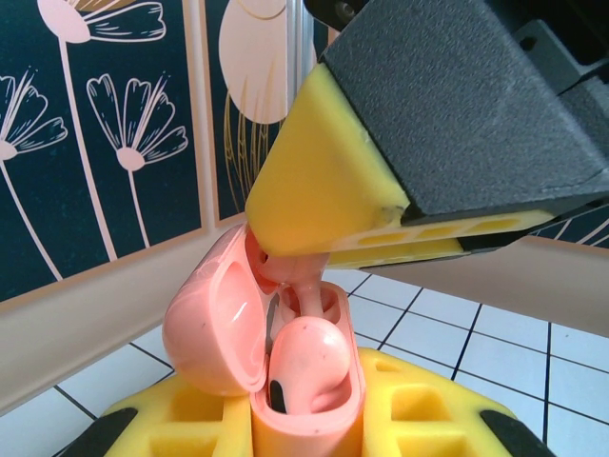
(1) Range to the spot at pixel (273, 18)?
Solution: That's 27.6in.
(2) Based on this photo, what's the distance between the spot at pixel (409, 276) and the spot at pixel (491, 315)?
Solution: Roughly 7.4in in a straight line.
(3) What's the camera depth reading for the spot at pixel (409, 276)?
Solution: It's 30.0in away.
